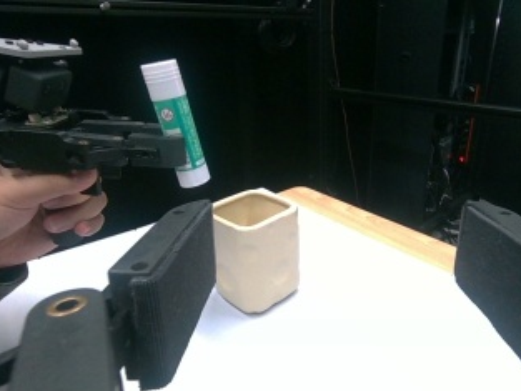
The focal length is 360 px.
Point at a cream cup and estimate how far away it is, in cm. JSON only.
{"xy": [257, 248], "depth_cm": 35.2}
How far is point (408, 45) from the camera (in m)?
1.549
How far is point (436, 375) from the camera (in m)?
0.314
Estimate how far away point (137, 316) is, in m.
0.068
